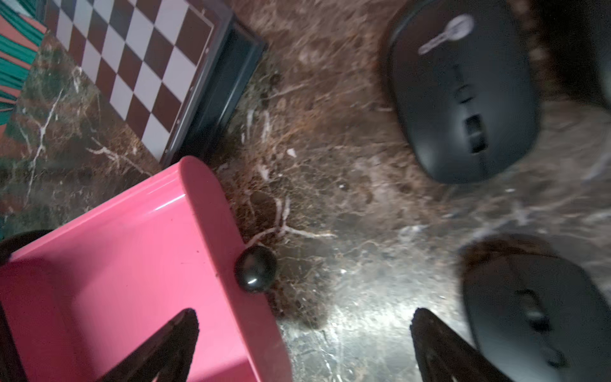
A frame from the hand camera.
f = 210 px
1. From what the wrist cam shows, up or down to be dead-on the black mouse at pixel (461, 90)?
up
2. What is the projected distance from the fingertips to the pale round logo at pixel (461, 24) along the approach direction (centimetres)?
5.7
3. In this image, is the small black round knob less than 10 centimeters from the tips of the fingers? (yes/no)
Yes
4. Which direction, left or right, aligns the end effector with the black mouse at pixel (461, 90)?
right
5. Tell me whether the hand should shift up or down, as the wrist camera sees it, to point at the pale round logo at pixel (461, 24).
up
